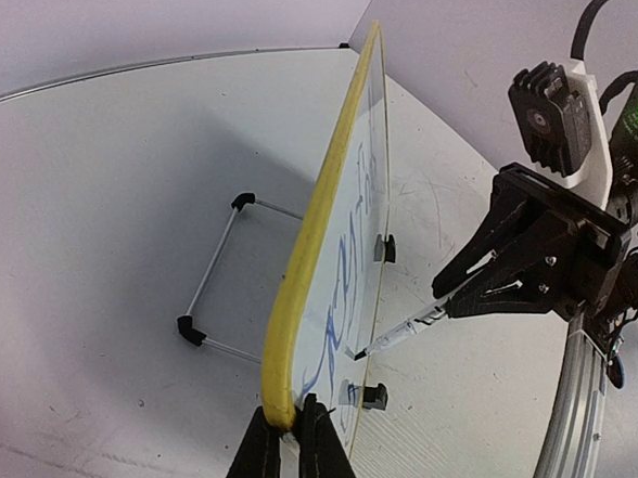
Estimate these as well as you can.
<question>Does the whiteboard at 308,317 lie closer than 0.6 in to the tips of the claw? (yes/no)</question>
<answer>No.</answer>
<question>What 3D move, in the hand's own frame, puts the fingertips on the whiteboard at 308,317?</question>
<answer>0.1 in to the right, then 1.3 in up, then 0.2 in forward.</answer>
